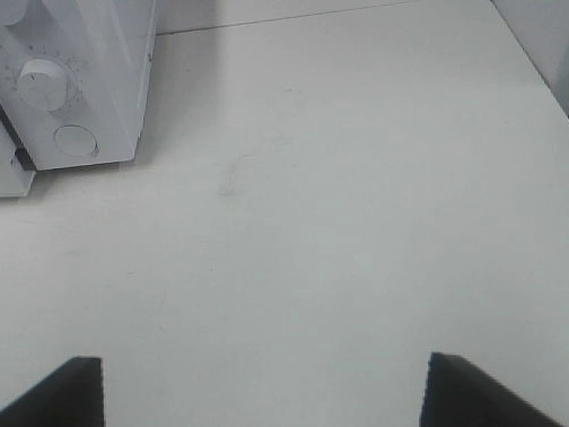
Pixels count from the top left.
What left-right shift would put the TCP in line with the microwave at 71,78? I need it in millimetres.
Probably 143 mm left.
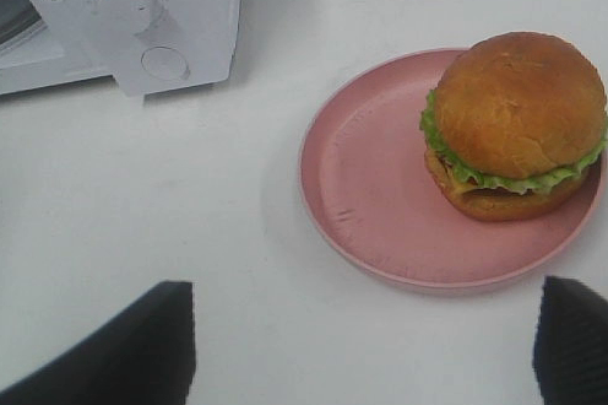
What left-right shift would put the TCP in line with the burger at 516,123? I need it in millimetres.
Probably 91 mm right.
